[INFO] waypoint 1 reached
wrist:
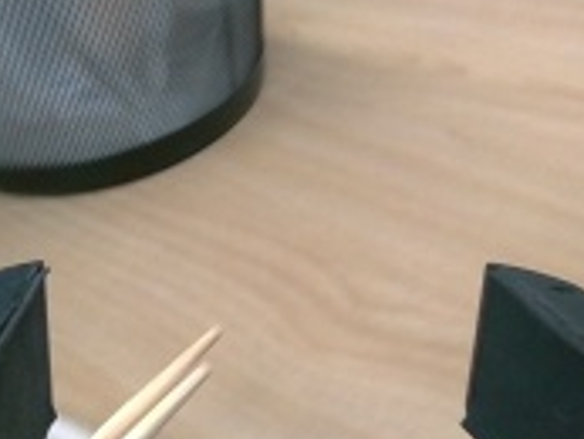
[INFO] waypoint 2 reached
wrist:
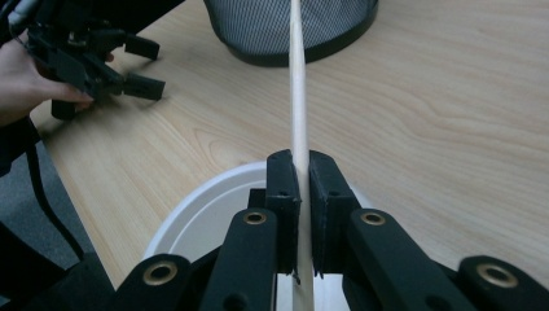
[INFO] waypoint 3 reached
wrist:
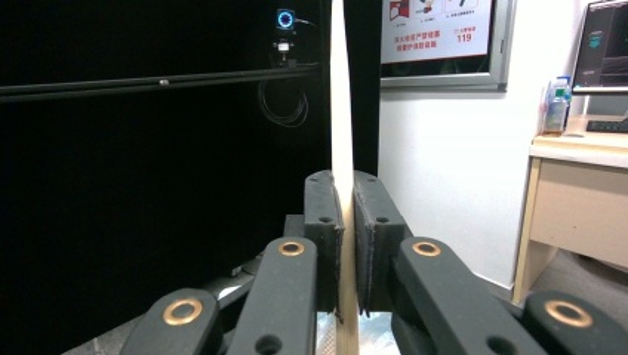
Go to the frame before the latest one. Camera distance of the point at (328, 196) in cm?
7.7
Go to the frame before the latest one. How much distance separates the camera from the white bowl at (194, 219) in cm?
16.7
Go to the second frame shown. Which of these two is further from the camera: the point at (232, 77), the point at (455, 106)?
point at (232, 77)
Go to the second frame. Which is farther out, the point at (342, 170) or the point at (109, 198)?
point at (109, 198)
